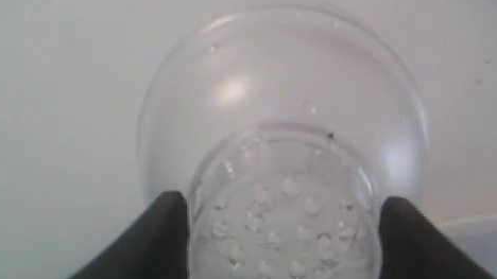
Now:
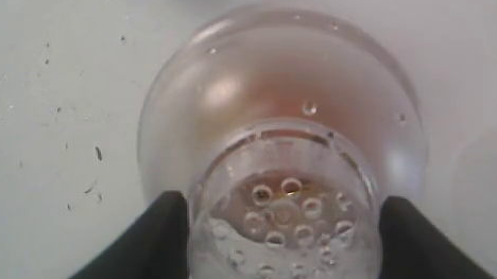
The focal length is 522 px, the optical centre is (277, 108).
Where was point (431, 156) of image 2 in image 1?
out of view
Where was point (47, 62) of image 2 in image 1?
out of view
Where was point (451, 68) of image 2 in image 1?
out of view
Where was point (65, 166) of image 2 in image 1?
out of view
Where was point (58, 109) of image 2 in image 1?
out of view
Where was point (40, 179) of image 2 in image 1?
out of view
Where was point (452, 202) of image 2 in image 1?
out of view
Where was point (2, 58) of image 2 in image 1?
out of view
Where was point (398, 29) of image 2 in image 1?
out of view
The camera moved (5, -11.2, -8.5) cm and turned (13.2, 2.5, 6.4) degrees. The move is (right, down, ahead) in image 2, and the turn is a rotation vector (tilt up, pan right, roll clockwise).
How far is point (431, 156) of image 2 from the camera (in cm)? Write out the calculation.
Match in image 1: out of view, so can't triangulate
Estimated depth ≈ 33.9 cm
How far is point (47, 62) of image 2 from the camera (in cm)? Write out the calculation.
Match in image 1: out of view, so can't triangulate
Estimated depth ≈ 33.4 cm
